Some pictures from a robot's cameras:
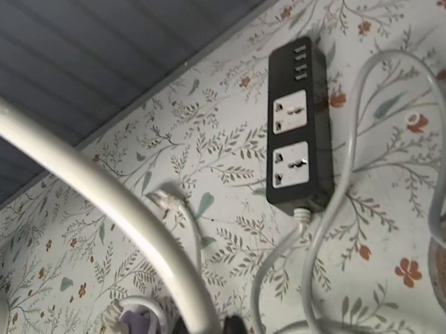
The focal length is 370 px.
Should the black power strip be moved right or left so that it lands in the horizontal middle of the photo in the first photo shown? left
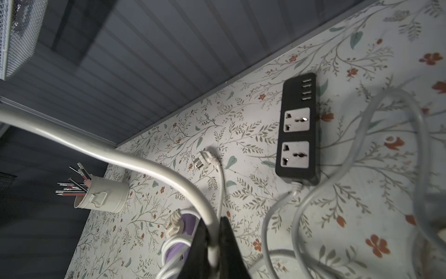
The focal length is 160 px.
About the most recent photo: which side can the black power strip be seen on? right
